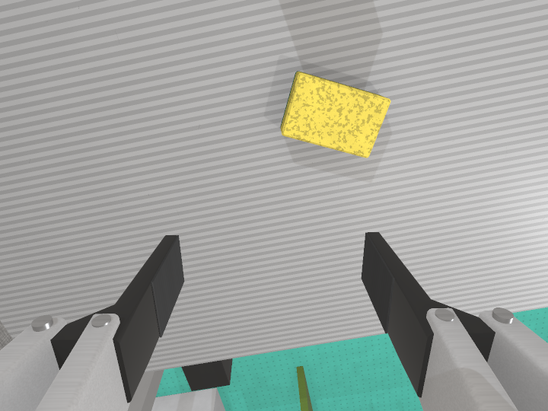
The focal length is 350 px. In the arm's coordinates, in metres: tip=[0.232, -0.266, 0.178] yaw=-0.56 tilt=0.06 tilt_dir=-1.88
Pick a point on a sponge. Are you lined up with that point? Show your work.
Sponge: at (333, 115)
Where the gripper would land: (267, 131)
Gap right in the image ≈ 0.063 m
Gap up in the image ≈ 0.020 m
Image right, in the arm's axes = (cos(yaw), sin(yaw)) = (cos(-0.56), sin(-0.56)) = (0.847, -0.531)
Image up, in the arm's axes = (-sin(yaw), cos(yaw)) = (0.531, 0.847)
Move = gap right × image right + gap up × image up = 0.063 × (0.847, -0.531) + 0.020 × (0.531, 0.847) = (0.064, -0.017) m
New position = tip + move = (0.232, -0.266) + (0.064, -0.017) = (0.296, -0.283) m
Distance to move = √(0.064² + (-0.017)²) = 0.066 m
Lined up (within 0.02 m)? 0.066 ≥ 0.02, so no
